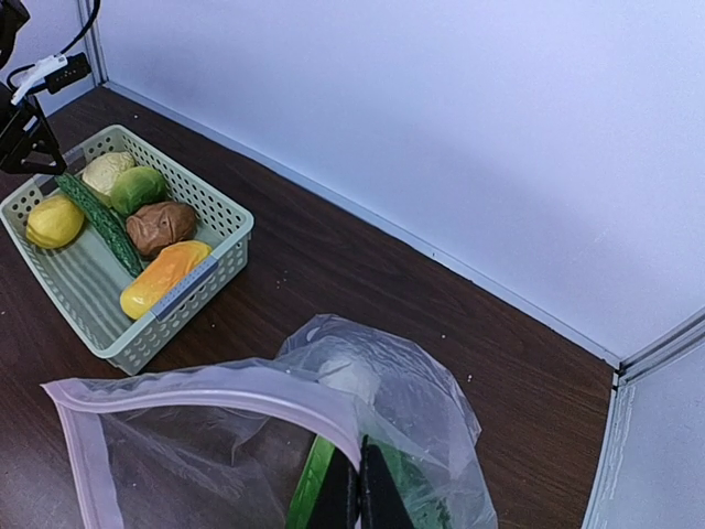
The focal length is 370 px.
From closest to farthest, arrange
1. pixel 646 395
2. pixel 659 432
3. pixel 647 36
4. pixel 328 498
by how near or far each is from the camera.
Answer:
pixel 328 498 → pixel 647 36 → pixel 659 432 → pixel 646 395

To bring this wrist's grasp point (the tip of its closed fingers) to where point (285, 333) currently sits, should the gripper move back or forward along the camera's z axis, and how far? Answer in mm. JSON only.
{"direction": "forward", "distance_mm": 304}

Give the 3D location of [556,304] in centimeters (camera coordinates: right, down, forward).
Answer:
(28.3, 6.0, 47.9)

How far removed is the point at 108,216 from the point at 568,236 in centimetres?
55.1

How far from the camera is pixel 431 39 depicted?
338 mm

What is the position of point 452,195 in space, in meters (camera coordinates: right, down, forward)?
(0.118, -0.084, 0.455)

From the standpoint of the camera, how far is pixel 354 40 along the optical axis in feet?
1.238

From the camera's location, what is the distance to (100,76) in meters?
0.646

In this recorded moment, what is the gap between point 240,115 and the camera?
542 mm

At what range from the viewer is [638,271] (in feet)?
1.233

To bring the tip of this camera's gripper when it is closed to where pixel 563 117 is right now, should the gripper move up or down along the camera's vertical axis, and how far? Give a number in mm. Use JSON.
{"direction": "up", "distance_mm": 202}

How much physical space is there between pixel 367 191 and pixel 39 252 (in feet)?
1.542

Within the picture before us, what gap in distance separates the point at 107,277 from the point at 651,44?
62.9 centimetres

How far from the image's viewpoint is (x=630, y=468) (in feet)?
1.129

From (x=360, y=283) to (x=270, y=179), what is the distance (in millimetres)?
212

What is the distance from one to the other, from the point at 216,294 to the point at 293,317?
0.093m

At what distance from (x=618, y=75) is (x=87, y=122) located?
807 millimetres

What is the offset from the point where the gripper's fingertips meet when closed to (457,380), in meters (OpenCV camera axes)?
(0.112, 0.080, 0.308)

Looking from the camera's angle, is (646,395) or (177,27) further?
(177,27)

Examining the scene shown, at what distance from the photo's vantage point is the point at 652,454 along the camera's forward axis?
324 mm

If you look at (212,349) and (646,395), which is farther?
(646,395)

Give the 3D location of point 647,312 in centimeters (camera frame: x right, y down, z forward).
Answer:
(39.4, 6.8, 40.0)

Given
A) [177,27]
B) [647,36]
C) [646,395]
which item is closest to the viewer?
[647,36]

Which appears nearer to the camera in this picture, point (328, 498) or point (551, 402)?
point (328, 498)

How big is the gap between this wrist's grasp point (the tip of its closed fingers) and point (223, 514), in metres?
0.271

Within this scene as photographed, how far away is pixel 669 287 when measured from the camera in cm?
36.0

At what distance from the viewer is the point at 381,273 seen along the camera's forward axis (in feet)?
1.529
